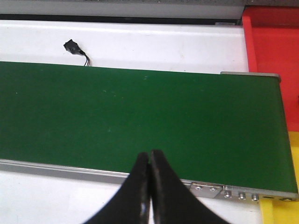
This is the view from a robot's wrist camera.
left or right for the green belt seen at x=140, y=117 left
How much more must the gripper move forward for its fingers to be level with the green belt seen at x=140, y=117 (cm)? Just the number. 17.1
